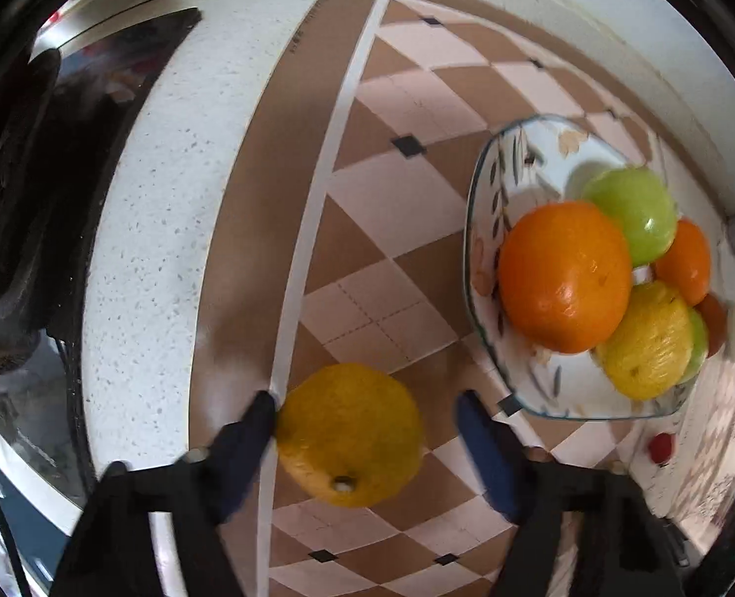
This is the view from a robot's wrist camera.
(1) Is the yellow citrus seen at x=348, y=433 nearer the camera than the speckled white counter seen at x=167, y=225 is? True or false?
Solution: True
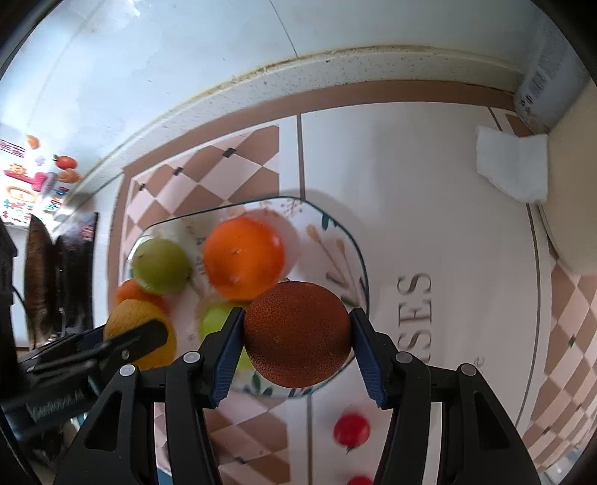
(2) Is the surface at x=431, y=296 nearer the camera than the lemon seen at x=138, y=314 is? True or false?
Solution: False
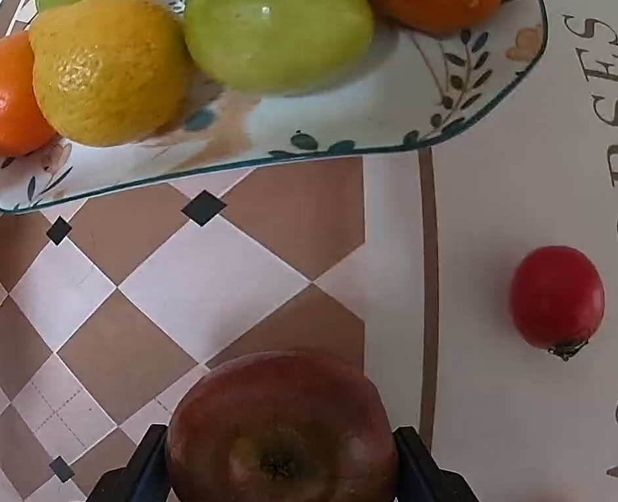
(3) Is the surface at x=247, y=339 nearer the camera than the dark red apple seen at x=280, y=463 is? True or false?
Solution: False
